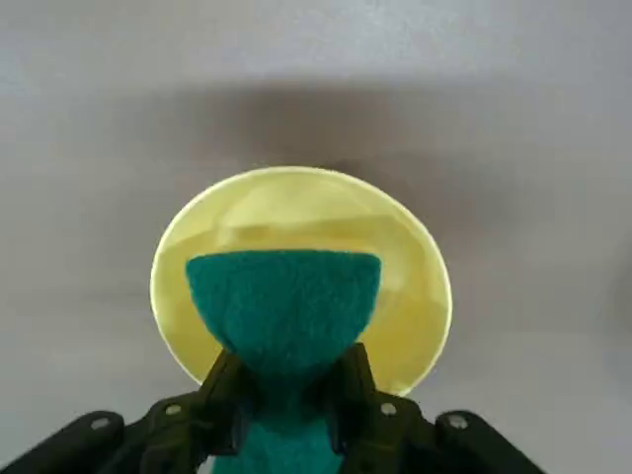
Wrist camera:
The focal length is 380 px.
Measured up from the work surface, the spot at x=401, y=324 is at 2.1 centimeters.
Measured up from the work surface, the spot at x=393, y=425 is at 10.3 centimeters.
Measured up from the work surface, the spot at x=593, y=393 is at 0.0 centimeters.
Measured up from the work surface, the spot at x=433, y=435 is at 10.0 centimeters.
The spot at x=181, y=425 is 10.5 centimeters above the work surface.
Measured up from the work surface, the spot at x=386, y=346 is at 2.3 centimeters.
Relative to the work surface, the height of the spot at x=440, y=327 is 4.3 centimeters.
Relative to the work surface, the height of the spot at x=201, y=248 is 2.1 centimeters.
